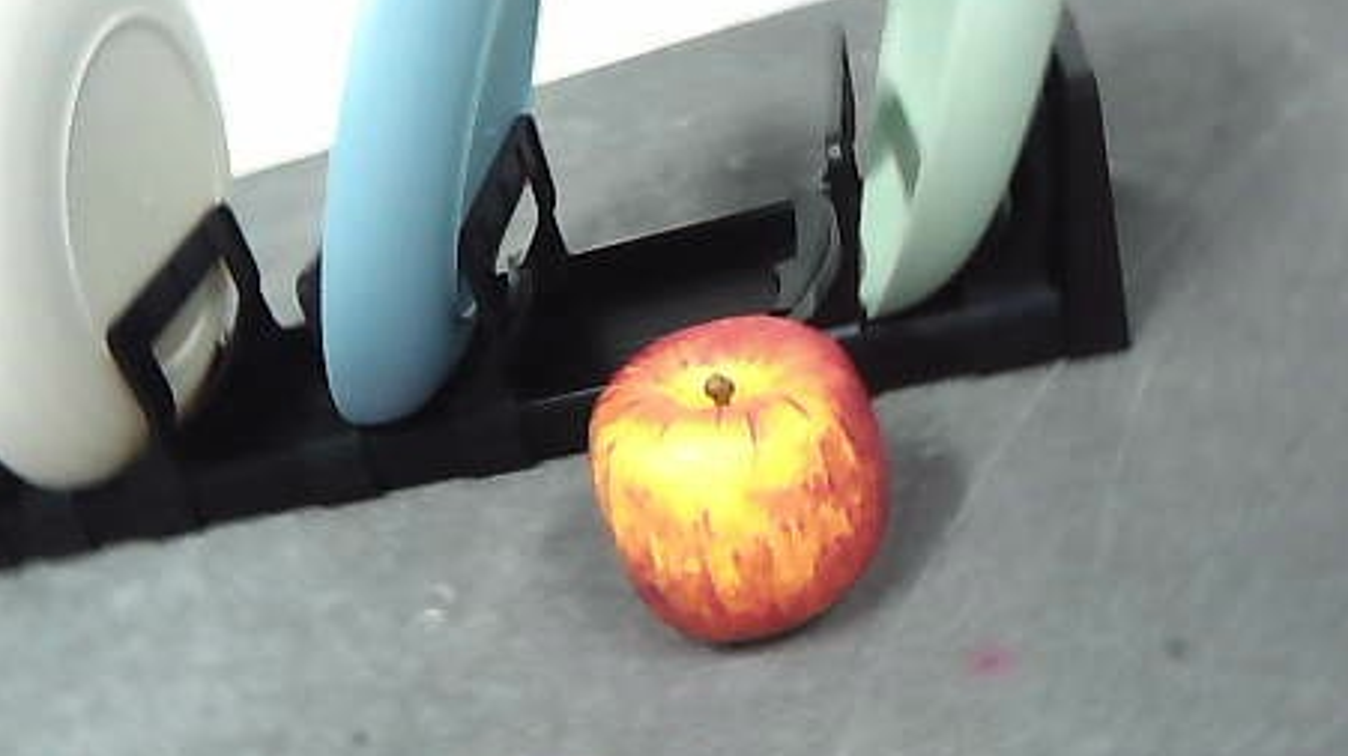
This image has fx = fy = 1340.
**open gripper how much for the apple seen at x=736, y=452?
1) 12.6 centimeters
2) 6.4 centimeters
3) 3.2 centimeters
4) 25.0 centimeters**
2

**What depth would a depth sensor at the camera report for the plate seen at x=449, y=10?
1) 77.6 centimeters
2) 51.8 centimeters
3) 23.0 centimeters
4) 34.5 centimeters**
4

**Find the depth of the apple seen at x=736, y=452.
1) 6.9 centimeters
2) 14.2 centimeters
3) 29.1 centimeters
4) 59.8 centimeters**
3

